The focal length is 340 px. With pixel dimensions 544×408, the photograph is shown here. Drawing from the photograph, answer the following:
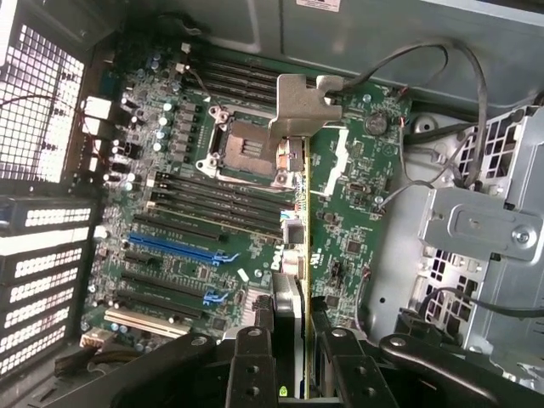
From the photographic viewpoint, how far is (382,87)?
33.1 centimetres

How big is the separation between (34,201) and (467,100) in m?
0.391

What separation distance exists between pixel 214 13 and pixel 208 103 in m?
0.083

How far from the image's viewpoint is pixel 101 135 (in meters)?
0.323

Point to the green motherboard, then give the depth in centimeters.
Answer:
(357, 195), 33.3 centimeters

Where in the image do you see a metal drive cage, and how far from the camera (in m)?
(476, 221), 0.251 m

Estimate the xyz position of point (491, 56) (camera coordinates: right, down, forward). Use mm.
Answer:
(161, -110, 241)

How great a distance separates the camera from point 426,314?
0.324 meters

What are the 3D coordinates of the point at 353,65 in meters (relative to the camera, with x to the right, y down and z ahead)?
(0.076, -0.132, 0.309)

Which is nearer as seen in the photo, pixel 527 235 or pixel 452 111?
pixel 527 235

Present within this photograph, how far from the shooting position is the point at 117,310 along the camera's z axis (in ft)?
1.110

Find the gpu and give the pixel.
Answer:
[299,182]

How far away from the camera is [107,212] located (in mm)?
346

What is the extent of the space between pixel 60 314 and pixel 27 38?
0.244 meters

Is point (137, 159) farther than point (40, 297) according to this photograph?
Yes

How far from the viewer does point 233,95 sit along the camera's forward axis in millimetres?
335

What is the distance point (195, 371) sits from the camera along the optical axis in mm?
94

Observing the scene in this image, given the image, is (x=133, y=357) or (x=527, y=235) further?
(x=133, y=357)

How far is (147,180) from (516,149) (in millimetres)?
320

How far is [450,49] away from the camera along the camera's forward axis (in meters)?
0.241
